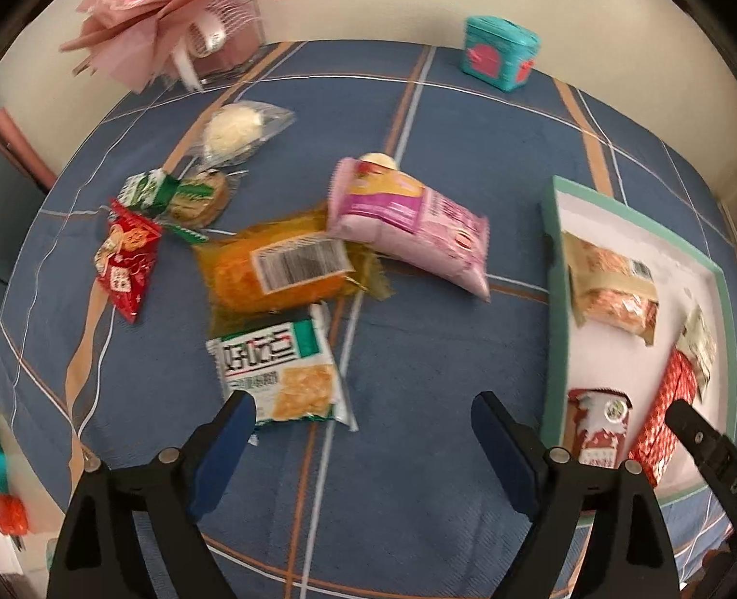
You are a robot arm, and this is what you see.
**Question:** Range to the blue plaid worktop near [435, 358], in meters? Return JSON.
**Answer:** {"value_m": 0.164}

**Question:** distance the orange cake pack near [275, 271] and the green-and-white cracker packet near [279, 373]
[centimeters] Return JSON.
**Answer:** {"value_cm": 5.1}

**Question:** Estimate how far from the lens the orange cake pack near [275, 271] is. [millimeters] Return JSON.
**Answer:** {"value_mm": 145}

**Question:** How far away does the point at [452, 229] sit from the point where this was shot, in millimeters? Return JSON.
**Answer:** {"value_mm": 151}

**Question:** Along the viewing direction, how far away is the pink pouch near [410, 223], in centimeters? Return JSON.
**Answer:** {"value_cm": 14.2}

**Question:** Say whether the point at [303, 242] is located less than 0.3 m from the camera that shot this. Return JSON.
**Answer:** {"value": true}

